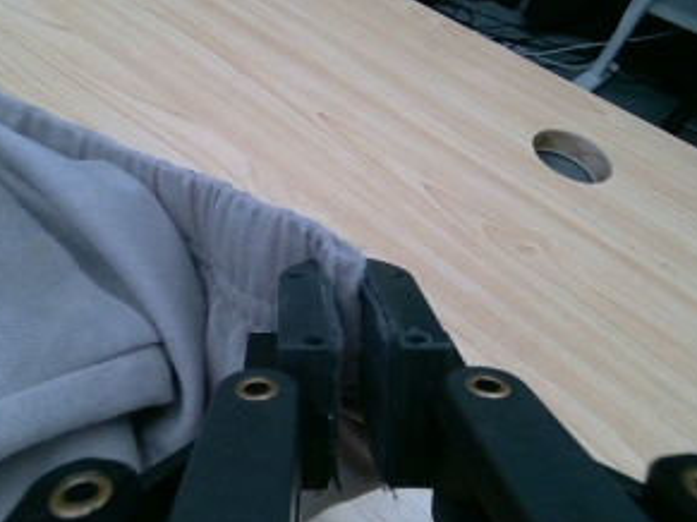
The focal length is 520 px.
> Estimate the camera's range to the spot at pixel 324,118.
About 30.5cm.
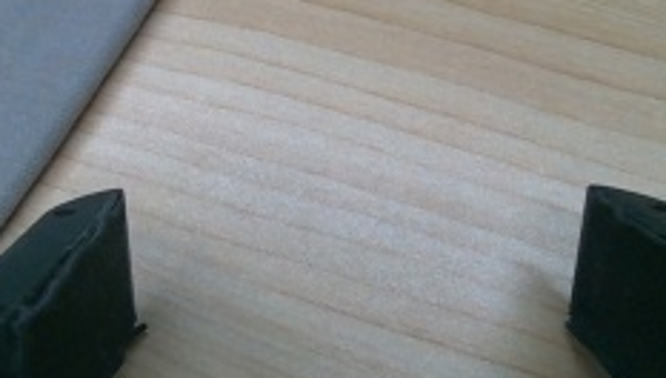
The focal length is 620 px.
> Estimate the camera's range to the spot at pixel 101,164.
About 11.9cm.
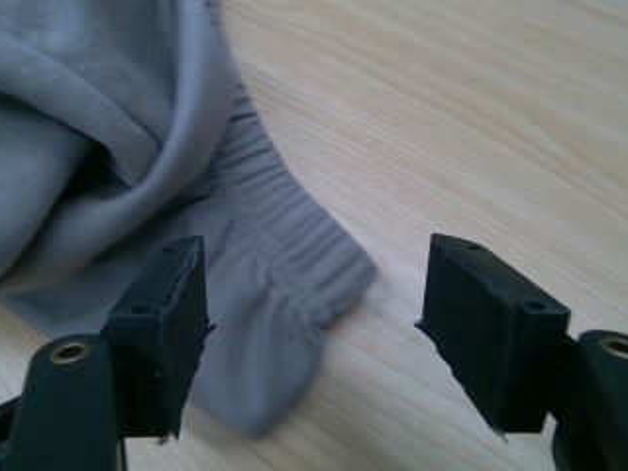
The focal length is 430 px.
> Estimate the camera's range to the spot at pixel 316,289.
About 14.1cm.
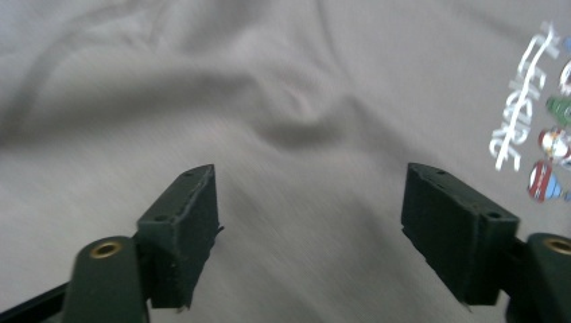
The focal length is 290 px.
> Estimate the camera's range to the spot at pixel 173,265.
About 6.7cm.
